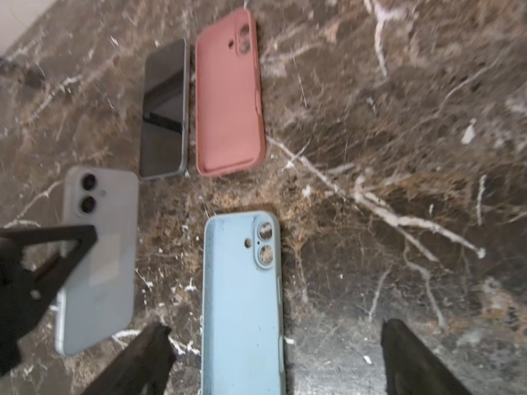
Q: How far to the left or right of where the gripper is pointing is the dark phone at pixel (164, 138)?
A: left by 0.121 metres
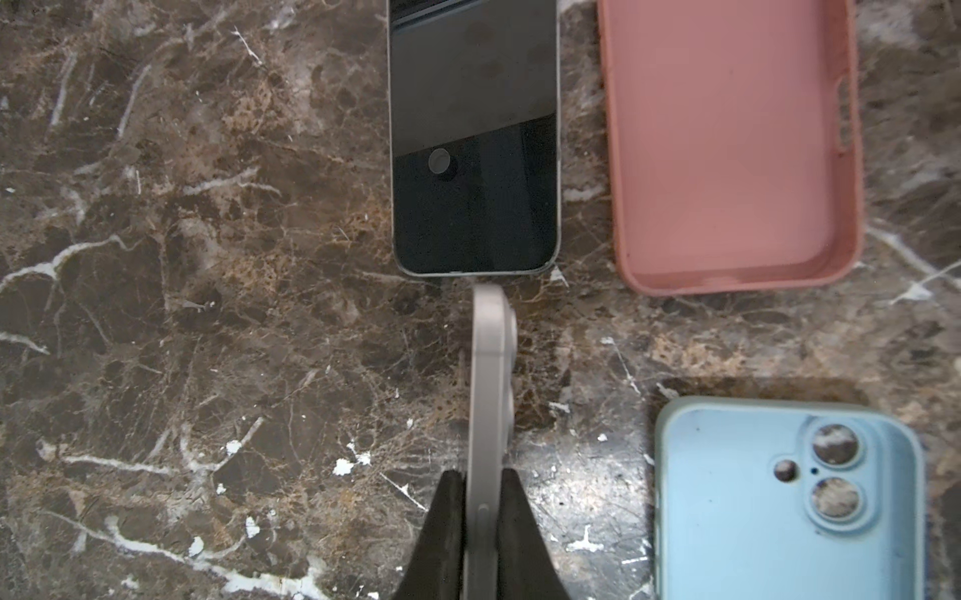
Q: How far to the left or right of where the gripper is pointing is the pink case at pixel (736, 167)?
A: right by 0.094 metres
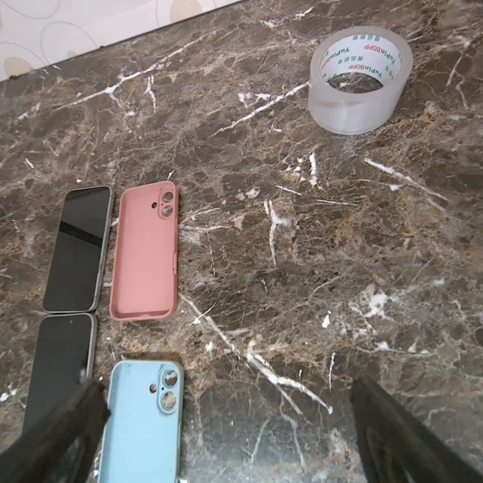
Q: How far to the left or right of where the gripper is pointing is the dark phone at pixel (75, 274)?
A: left by 0.179 metres
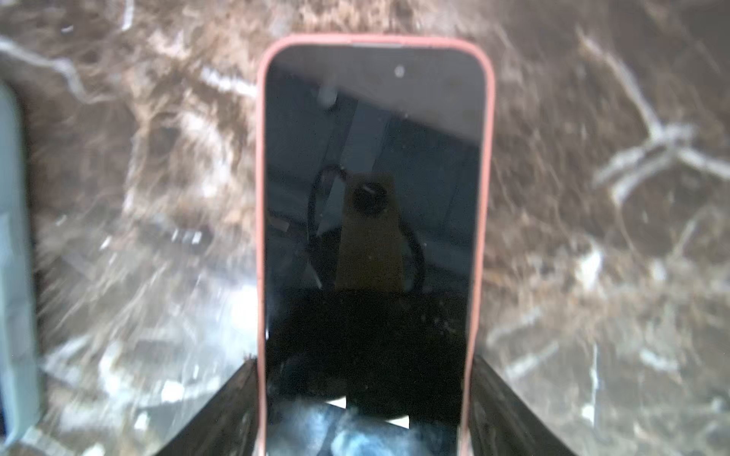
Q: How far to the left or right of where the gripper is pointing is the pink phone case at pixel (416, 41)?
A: right by 0.017 metres
